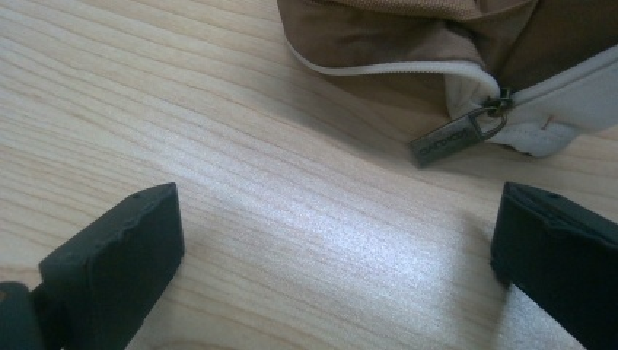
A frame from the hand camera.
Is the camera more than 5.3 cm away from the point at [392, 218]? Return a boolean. True
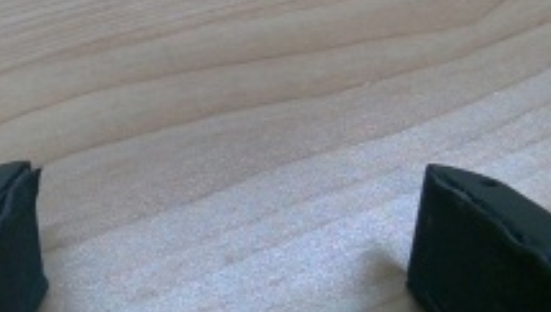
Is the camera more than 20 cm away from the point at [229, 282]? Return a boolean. False
